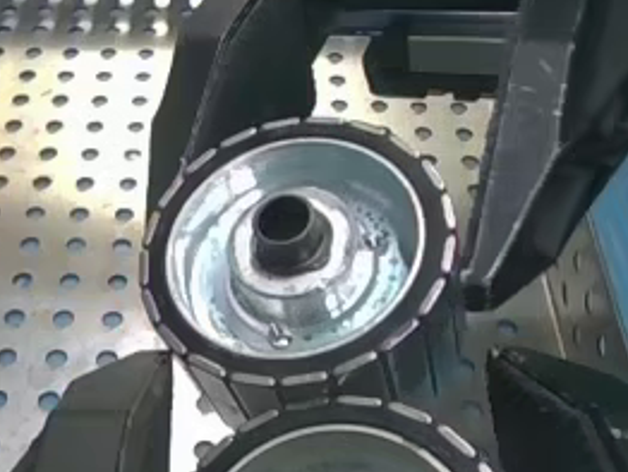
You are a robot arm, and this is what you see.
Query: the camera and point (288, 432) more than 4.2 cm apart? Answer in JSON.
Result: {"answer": true}
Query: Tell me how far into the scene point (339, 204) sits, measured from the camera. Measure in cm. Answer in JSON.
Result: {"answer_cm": 12.0}
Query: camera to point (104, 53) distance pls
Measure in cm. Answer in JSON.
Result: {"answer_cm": 35.8}
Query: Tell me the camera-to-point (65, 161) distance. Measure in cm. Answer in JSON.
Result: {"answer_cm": 31.6}
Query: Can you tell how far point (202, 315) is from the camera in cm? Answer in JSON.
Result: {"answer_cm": 11.7}
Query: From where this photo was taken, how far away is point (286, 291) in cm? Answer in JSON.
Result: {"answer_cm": 11.4}
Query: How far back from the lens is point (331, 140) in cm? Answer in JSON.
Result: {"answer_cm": 12.7}
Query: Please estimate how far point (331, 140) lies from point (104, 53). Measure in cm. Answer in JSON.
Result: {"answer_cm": 25.1}
